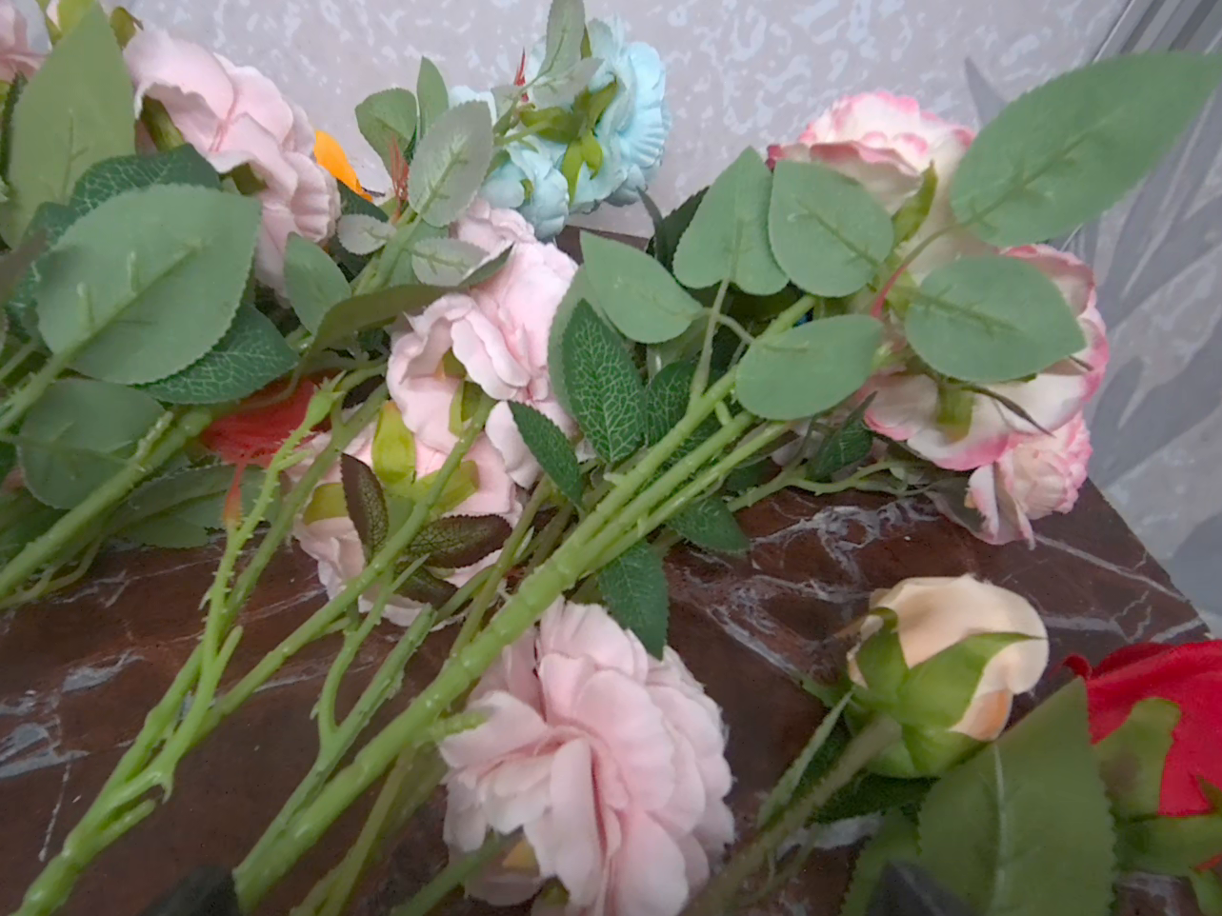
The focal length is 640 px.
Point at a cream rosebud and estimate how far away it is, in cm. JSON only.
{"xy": [944, 670], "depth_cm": 17.0}
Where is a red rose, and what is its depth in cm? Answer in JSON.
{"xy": [1201, 730], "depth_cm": 16.9}
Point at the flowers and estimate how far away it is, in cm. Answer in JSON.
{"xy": [449, 423], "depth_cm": 19.5}
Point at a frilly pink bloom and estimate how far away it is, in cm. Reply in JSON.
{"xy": [598, 770], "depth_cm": 13.2}
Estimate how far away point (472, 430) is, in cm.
19.0
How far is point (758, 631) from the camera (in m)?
0.219
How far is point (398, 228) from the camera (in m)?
0.218
